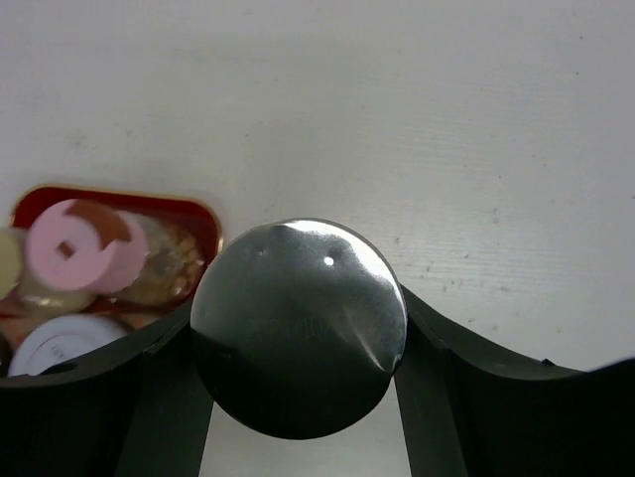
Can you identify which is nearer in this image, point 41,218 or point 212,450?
point 41,218

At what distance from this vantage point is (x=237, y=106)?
32.4cm

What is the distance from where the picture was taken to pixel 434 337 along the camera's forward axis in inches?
3.56

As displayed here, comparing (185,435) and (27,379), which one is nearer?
(27,379)

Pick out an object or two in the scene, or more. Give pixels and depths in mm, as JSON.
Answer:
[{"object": "silver-capped bottle", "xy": [299, 299], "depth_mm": 99}]

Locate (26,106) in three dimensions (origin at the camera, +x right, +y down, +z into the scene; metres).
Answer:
(-0.255, -0.117, 0.335)

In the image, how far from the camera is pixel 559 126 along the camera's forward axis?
0.31 meters

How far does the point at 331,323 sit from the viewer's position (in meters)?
0.10

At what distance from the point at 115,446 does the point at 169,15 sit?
14.82 inches

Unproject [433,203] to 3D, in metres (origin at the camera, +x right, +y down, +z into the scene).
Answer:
(0.088, -0.030, 0.302)

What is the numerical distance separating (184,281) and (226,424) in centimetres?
10.8

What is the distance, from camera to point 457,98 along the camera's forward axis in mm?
316

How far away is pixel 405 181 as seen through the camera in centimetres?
30.6

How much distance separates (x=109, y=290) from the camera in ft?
0.69

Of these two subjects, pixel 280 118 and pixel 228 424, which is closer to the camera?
pixel 228 424

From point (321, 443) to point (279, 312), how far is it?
218 millimetres

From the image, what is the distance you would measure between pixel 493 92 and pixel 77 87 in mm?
353

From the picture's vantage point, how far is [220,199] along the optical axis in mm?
311
